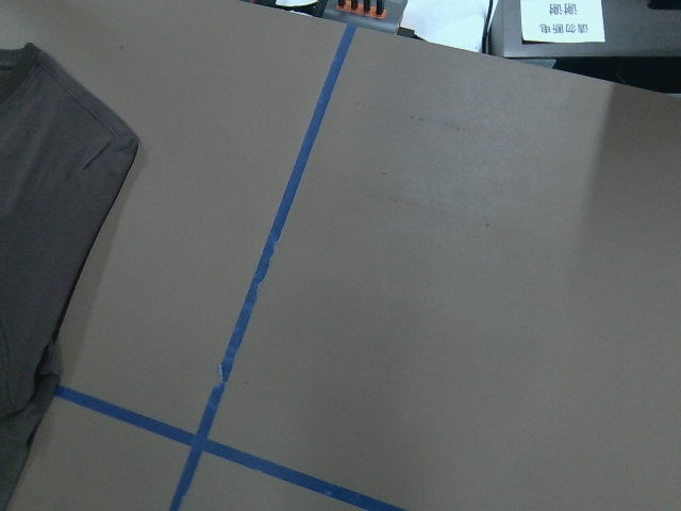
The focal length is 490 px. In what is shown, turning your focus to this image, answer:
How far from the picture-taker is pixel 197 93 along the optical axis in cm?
47.3

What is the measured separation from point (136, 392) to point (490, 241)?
325 millimetres

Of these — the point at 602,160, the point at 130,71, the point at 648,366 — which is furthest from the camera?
the point at 130,71

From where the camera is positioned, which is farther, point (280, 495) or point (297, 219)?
point (297, 219)

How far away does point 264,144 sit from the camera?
1.494 ft

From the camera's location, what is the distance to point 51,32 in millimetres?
502

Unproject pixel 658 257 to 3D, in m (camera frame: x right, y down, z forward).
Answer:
(0.261, 0.003, 0.405)

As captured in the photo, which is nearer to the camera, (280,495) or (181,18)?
(280,495)

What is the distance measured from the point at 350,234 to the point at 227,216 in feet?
0.37

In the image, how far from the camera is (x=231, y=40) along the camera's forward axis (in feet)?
1.58

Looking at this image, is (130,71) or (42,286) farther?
(130,71)

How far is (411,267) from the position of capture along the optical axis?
419 millimetres

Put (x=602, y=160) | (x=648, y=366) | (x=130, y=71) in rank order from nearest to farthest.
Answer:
(x=648, y=366)
(x=602, y=160)
(x=130, y=71)

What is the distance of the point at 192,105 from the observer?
18.51 inches

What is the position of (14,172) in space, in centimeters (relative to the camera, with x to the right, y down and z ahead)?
(-31.4, -7.8, 47.0)

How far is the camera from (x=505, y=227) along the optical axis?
1.380ft

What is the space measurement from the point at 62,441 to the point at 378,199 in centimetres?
33.7

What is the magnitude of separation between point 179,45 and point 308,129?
6.34 inches

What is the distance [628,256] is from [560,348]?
9.7cm

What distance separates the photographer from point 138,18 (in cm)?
49.6

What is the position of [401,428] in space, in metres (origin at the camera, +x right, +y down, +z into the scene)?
(0.048, 0.139, 0.392)

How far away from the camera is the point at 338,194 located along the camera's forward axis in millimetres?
439

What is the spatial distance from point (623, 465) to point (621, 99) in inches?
12.11
